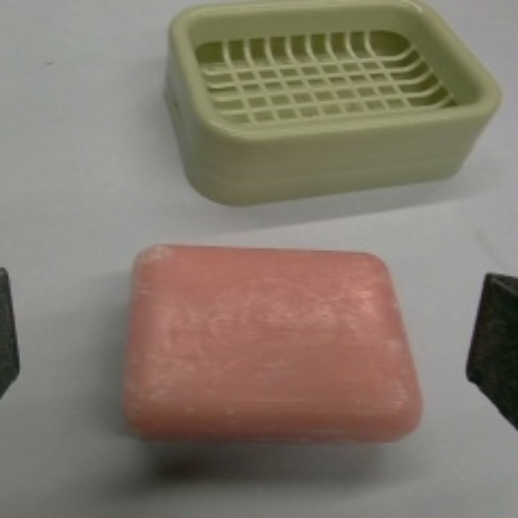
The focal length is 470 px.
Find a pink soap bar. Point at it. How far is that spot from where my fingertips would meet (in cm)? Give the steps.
Where the fingertips would meet: pixel (236, 286), depth ≈ 11.2 cm
Pink soap bar: pixel (268, 350), depth ≈ 11.6 cm
Forward = object depth - fingertip depth = 11.6 - 11.2 = 0.4 cm
Right of the fingertips ≈ 0.8 cm
Down from the fingertips ≈ 1.6 cm
Distance = √(forward² + right² + down²) = √(0.4² + 0.8² + 1.6²) = 1.8 cm
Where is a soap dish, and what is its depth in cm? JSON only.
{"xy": [333, 96], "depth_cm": 19.6}
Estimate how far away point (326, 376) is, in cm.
11.3
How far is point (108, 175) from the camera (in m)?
0.187
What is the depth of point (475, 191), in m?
0.194
